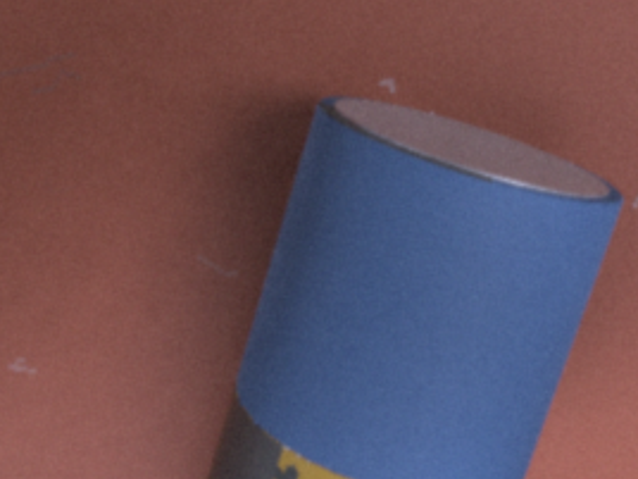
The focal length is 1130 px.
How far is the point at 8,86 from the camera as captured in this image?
132mm

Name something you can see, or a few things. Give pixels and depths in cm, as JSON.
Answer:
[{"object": "battery", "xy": [396, 365], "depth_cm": 10.6}]

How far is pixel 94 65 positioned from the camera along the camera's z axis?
132 millimetres

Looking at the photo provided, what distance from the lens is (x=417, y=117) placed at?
124 mm

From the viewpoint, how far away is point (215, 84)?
0.433 feet
